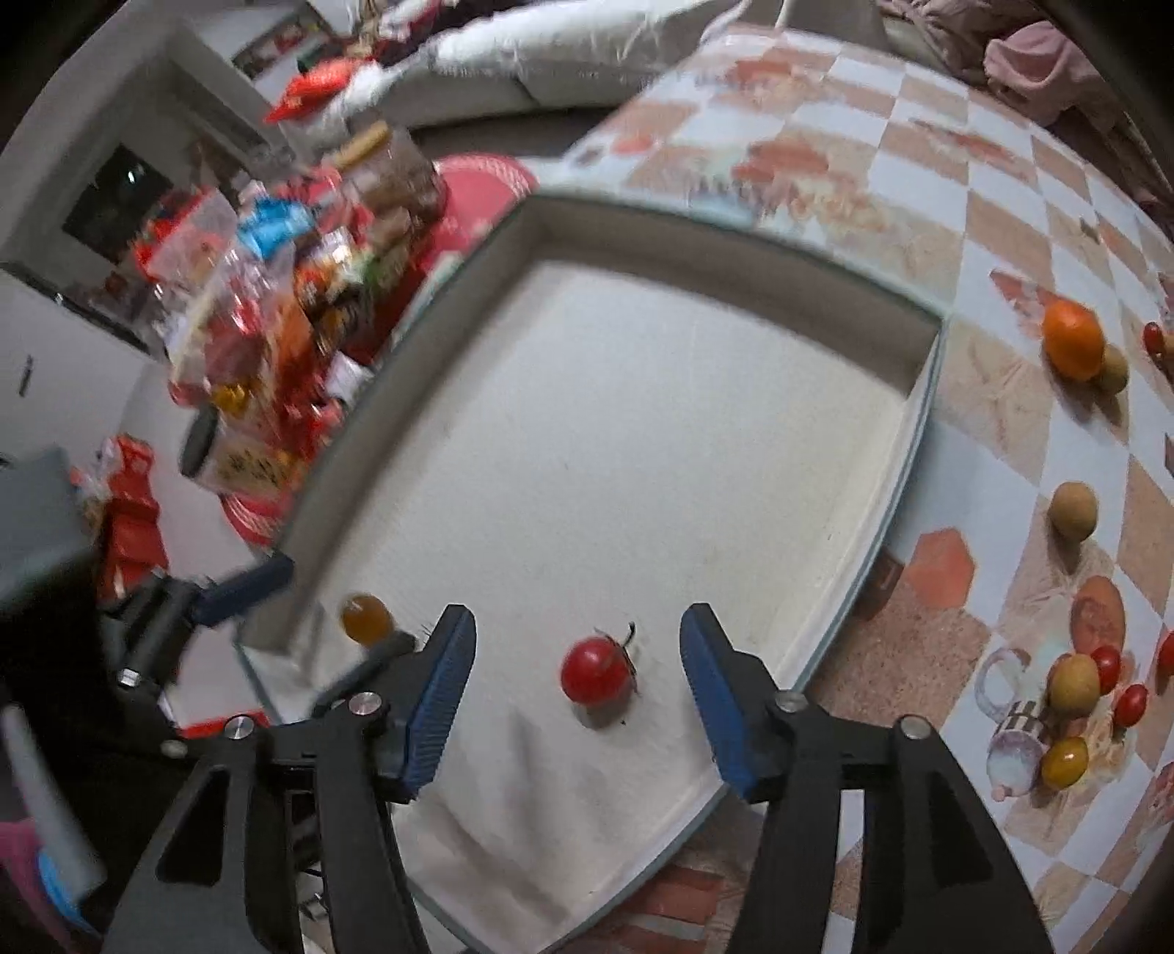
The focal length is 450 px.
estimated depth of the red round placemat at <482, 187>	59.5 cm
